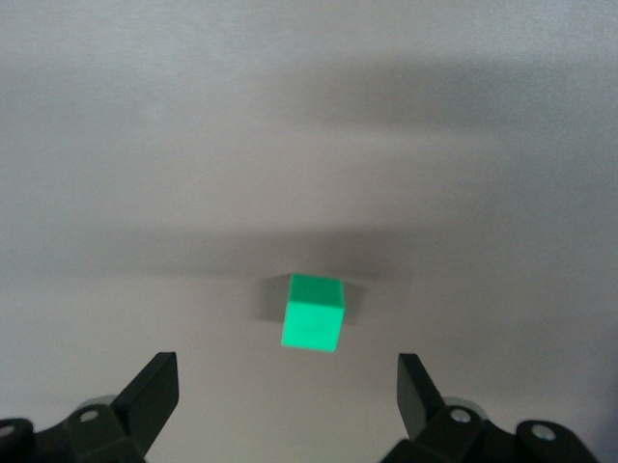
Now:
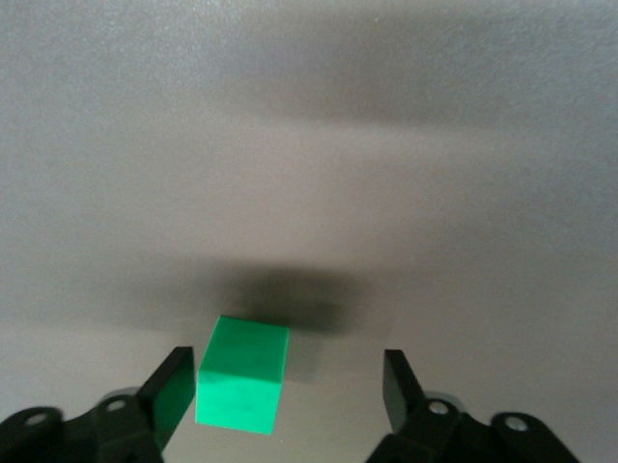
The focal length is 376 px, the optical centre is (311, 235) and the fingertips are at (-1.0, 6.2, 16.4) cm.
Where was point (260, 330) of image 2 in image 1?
[321, 280]
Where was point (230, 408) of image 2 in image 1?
[307, 330]
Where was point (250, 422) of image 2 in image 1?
[320, 342]
